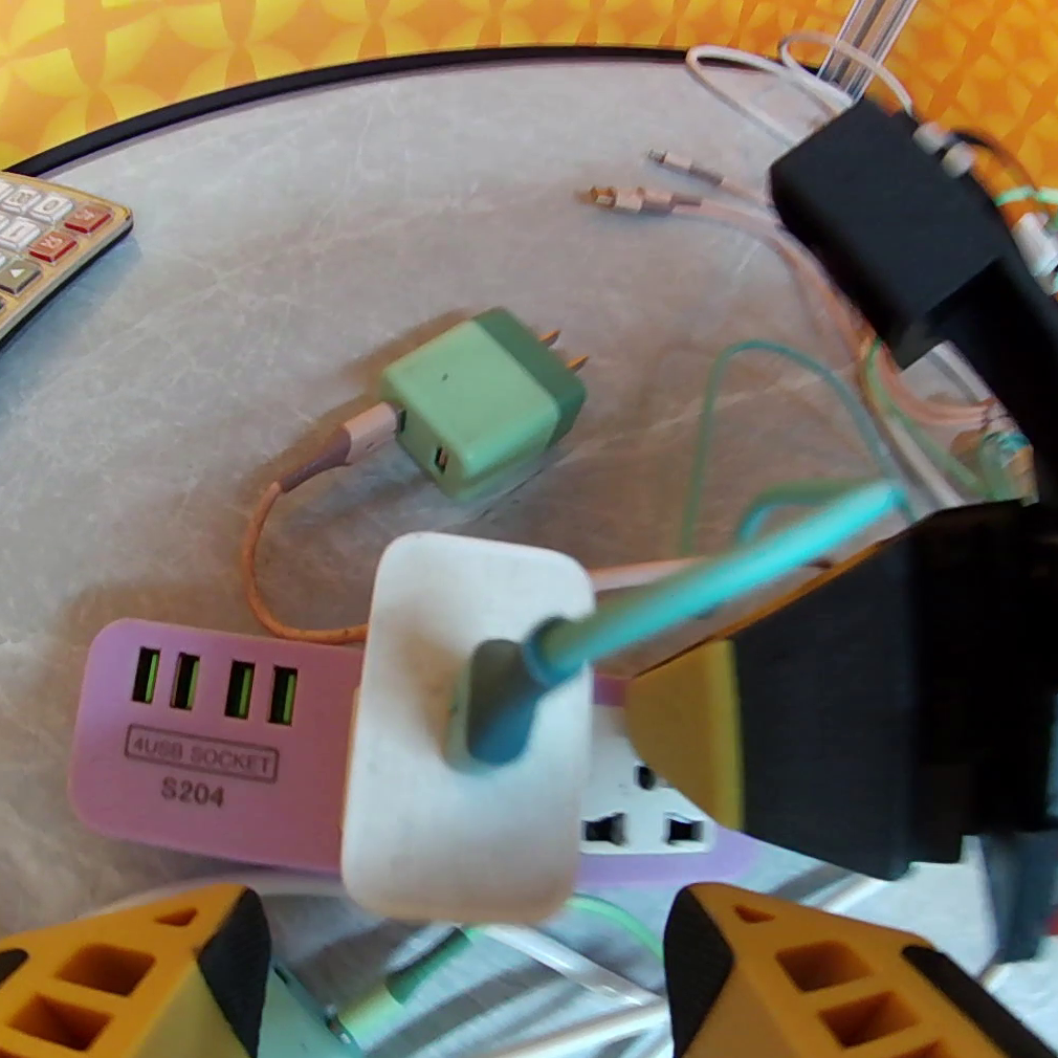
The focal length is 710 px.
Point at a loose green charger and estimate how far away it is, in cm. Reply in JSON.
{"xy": [477, 404], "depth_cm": 18.6}
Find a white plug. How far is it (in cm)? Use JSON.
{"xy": [405, 811], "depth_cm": 8.4}
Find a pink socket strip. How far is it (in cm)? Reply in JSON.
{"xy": [196, 753], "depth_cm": 13.8}
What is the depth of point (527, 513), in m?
0.205
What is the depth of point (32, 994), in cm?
5.3
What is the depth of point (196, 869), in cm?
15.5
